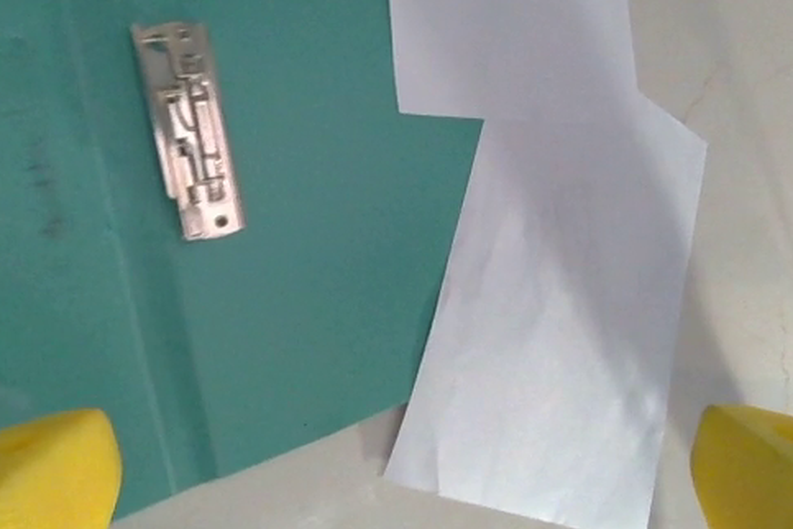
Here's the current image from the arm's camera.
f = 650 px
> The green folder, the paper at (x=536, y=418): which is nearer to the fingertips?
the green folder
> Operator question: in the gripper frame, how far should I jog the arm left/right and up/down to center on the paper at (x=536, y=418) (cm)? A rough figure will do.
right by 8 cm, down by 21 cm
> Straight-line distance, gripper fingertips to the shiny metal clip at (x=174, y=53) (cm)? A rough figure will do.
approx. 25 cm
